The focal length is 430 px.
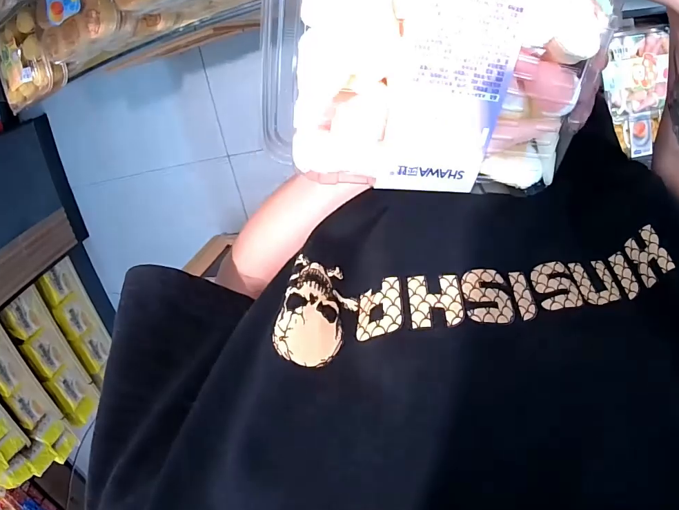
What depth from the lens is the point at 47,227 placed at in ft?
5.173

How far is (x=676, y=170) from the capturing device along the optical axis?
0.217 metres

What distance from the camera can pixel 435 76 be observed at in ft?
0.639

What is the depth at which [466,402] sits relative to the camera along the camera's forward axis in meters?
0.178

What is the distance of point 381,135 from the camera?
228 millimetres

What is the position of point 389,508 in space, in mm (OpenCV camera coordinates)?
(19, 105, 151)

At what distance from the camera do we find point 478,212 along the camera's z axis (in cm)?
26.0

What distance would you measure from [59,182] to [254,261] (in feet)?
5.917

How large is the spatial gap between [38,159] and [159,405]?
71.67 inches

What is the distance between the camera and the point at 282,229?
32.2 cm

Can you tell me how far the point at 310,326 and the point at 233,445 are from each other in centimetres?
7.5

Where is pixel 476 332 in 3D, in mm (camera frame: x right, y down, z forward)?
(69, 41, 207)

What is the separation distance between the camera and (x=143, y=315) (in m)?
0.266

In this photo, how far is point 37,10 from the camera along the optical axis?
562mm

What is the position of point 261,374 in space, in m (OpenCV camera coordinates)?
(-0.040, 0.062, 0.211)
